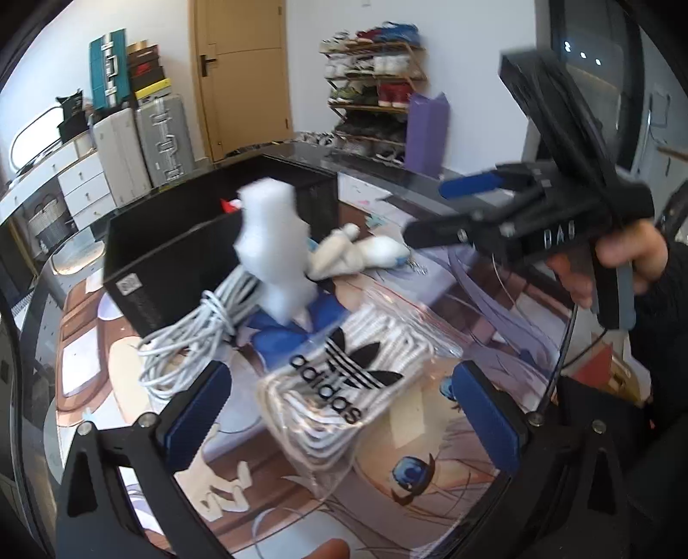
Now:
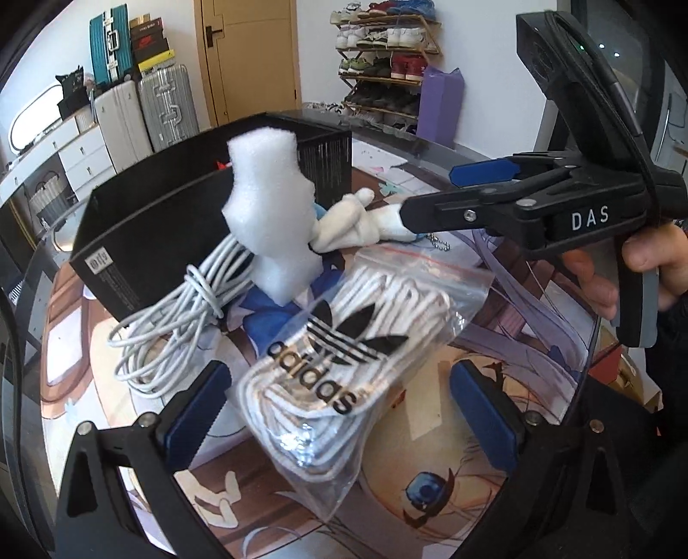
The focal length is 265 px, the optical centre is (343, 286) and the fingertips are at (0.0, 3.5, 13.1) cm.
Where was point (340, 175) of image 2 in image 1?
[330, 212]
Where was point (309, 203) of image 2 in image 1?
[305, 240]
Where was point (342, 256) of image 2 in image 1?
[332, 283]
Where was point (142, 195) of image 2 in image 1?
[160, 228]
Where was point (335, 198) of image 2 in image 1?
[325, 232]
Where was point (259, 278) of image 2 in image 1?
[265, 302]
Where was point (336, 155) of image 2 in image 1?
[326, 195]
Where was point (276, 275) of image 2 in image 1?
[279, 300]
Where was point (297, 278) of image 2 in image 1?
[296, 302]
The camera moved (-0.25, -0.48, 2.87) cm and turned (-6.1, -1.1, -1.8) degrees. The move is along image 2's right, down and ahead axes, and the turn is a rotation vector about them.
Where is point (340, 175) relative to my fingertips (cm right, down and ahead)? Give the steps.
Same point in image 1: (330, 212)
Lens distortion: small
Corrected for the turn = (330, 212) rotated by (6.1, 1.1, 1.8) degrees = (338, 180)
Shift in y = 180 − 175 = 5 px, too small to triangulate
Depth by eye ≈ 15.9 cm
Right of the camera ≈ -0.2 cm
Down from the camera ≈ -7.1 cm
Offset = (right, down, depth) − fingertips = (-0.2, -7.1, 15.9) − (0.0, 3.5, 13.1) = (-0.2, -10.6, 2.8) cm
Would closing now pinch that exact spot? no
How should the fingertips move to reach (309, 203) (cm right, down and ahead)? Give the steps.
Same point in image 1: (305, 240)
Lens distortion: small
Corrected for the turn = (305, 240) rotated by (6.1, 1.1, 1.8) degrees = (311, 209)
Shift in y = 209 − 203 = 6 px, too small to triangulate
Depth by eye ≈ 11.6 cm
Right of the camera ≈ -1.5 cm
Down from the camera ≈ -3.8 cm
Offset = (right, down, depth) − fingertips = (-1.5, -3.8, 11.6) − (0.0, 3.5, 13.1) = (-1.5, -7.3, -1.5) cm
Would closing now pinch that exact spot? no
